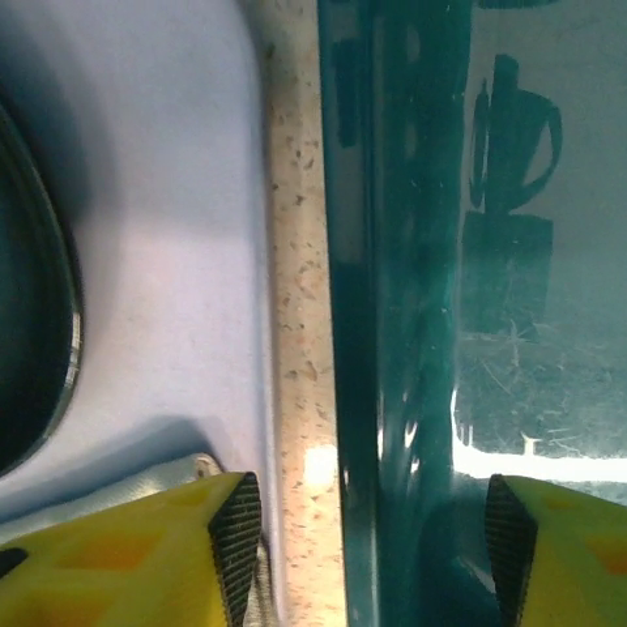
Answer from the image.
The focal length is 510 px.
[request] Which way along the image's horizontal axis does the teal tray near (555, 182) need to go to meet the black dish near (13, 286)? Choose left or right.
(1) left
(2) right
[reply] (1)
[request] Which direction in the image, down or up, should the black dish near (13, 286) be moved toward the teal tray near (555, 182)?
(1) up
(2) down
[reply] (1)
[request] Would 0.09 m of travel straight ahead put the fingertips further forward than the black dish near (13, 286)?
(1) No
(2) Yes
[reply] (2)
